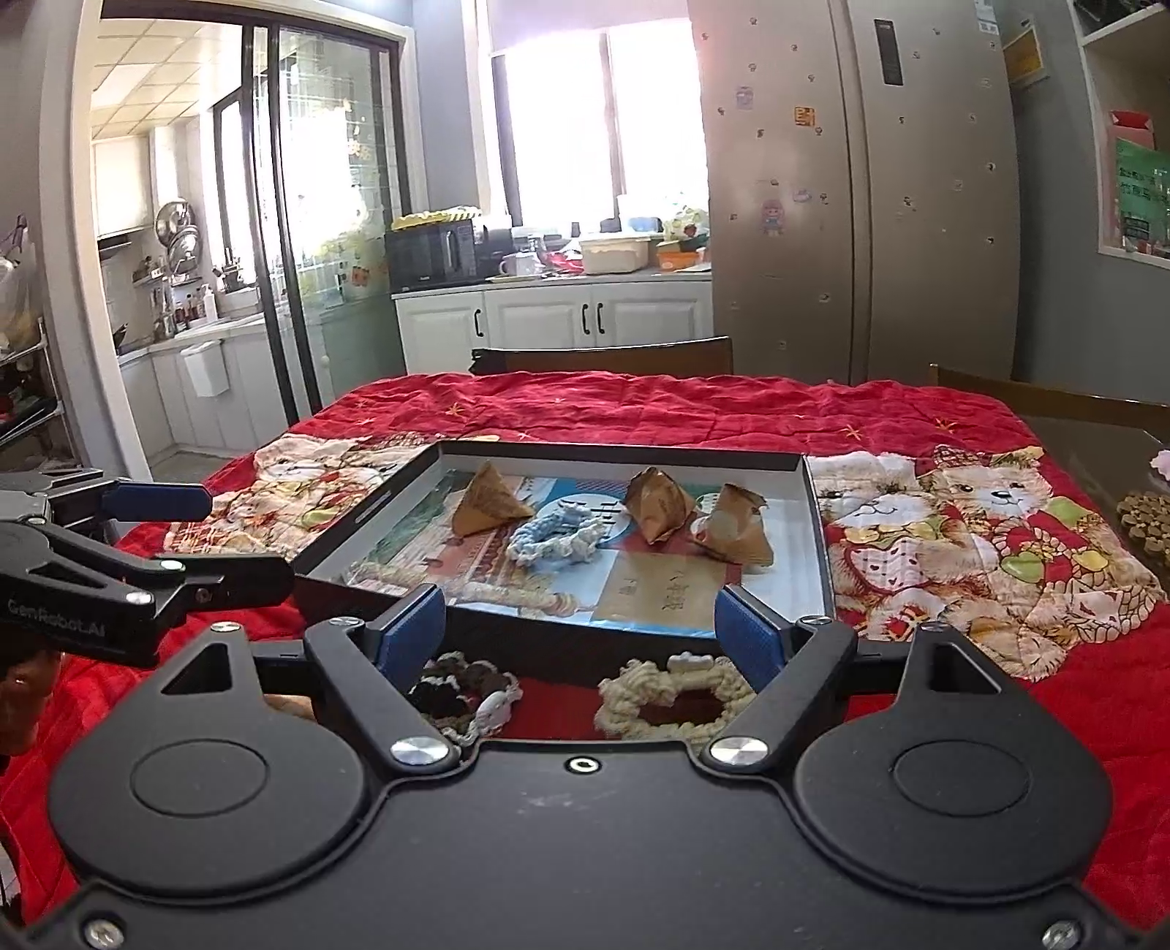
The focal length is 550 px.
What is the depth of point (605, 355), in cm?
95.3
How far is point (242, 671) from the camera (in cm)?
6.4
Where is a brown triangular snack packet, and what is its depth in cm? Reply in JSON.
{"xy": [729, 532], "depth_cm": 32.9}
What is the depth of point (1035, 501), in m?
0.344
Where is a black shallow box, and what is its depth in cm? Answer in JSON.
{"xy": [554, 651], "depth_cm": 25.6}
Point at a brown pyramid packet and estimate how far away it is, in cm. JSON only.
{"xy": [489, 503], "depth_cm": 39.2}
